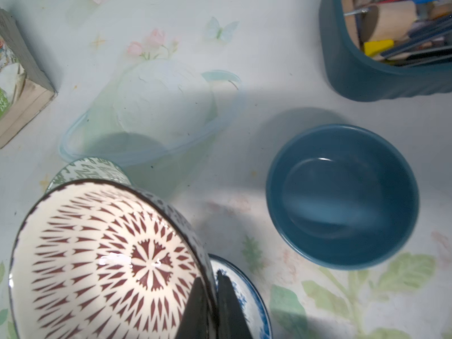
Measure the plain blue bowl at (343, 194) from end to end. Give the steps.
Actual size ≈ 11.9 cm
Edge pixels: (292, 247), (393, 146)
Size in the image = √((393 − 292)² + (247 − 146)²) = 143 px
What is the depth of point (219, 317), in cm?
7.7
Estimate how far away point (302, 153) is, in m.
0.201
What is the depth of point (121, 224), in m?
0.128
